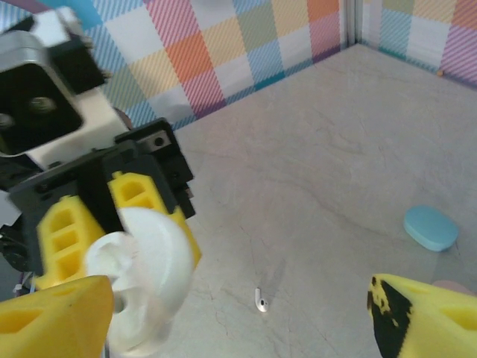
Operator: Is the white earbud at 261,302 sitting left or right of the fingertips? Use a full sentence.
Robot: To line up with the white earbud at 261,302, the gripper must shift right.
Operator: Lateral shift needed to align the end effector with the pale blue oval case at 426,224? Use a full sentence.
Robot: The sideways correction needed to align the end effector with the pale blue oval case at 426,224 is 9.0 inches right.
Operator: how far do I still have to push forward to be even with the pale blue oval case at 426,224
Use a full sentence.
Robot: Projected onto the approach axis, the distance from the fingertips to the pale blue oval case at 426,224 comes to 8.8 inches.
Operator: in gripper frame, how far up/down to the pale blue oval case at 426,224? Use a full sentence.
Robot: For the arm to point straight at the pale blue oval case at 426,224, its up/down shift in the end effector's frame is 5.1 inches down.
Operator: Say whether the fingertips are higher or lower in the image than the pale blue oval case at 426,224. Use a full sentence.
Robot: In the image, the fingertips appear lower than the pale blue oval case at 426,224.
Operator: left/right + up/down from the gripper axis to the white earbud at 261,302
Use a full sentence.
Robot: The in-plane displacement from the gripper axis to the white earbud at 261,302 amounts to 1.2 inches right and 8.7 inches down.
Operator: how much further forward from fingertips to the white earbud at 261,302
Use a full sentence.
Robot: Along the tool axis, the white earbud at 261,302 sits beyond the tool tip by 7.4 inches.
